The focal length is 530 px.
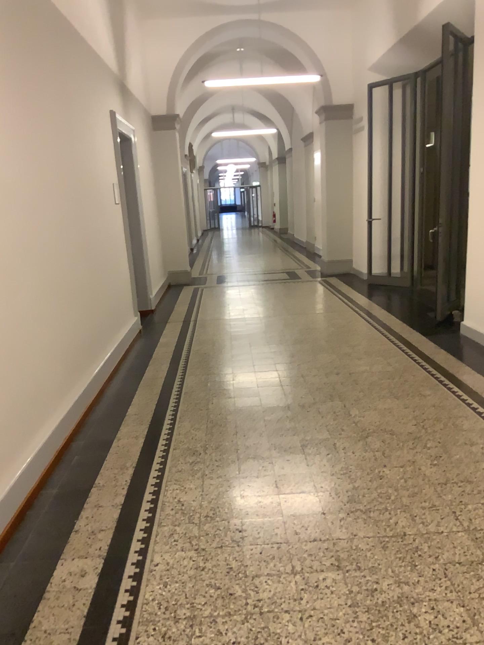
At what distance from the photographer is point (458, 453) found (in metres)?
3.05

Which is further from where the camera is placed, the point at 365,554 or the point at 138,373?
the point at 138,373

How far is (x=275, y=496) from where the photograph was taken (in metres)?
2.74

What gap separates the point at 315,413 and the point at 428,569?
5.42 ft

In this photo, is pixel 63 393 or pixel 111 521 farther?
pixel 63 393

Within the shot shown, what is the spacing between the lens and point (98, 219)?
486 cm

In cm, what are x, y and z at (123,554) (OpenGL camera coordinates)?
(-51, -105, -234)

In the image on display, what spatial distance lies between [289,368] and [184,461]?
1.79 m

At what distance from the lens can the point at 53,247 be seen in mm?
3496

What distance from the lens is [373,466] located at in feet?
9.77

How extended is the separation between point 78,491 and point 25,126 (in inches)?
83.4

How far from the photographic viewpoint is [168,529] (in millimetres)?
2510

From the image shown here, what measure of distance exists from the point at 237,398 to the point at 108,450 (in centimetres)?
113

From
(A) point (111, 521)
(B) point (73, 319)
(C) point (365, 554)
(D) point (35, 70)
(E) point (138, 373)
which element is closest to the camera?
(C) point (365, 554)

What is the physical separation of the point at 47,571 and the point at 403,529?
1558mm

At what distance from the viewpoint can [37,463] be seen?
2.90 metres

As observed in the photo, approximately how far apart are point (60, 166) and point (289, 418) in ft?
7.93

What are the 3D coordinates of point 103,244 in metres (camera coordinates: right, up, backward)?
(-1.28, 0.66, -4.97)

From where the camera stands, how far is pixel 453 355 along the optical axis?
4.77 m

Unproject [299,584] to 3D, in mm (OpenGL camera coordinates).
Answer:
(234, -1066, -2111)

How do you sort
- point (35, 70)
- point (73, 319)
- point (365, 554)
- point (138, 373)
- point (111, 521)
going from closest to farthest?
point (365, 554)
point (111, 521)
point (35, 70)
point (73, 319)
point (138, 373)

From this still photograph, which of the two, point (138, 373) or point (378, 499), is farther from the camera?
point (138, 373)

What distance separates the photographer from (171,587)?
6.99ft
